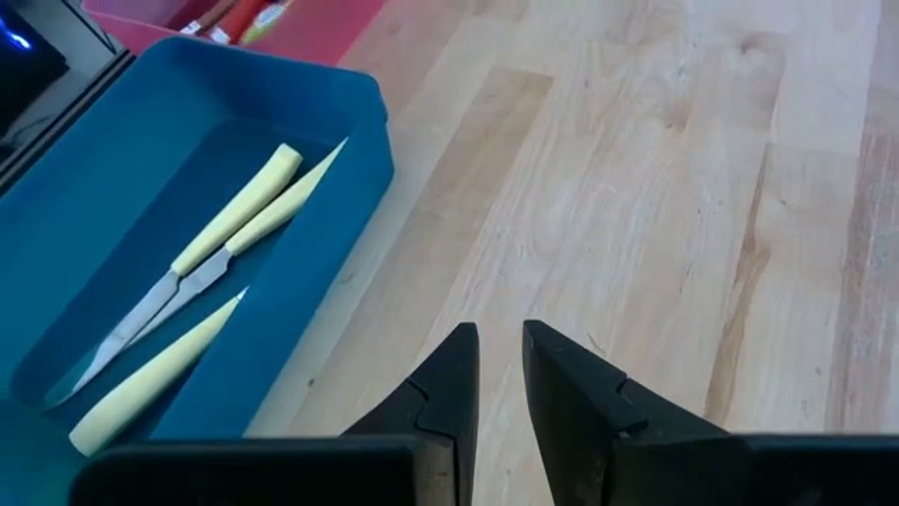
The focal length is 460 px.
Hand cam up/down from the gripper's centerline for the blue tray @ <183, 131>	Up
the cream-handled knife @ <132, 395> L/R of the jaws	Left
the cream-handled knife @ <132, 395> height off gripper centerline, wrist view	0.098 m down
the blue tray left or right of hand	Left
